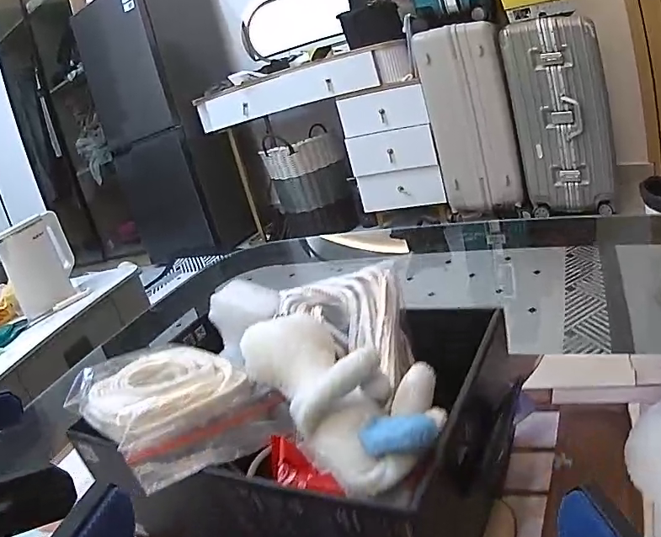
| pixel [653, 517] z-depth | 0.5 feet. |
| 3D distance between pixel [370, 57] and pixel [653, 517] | 6.2 feet. |
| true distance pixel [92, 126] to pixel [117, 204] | 1.5 feet. |
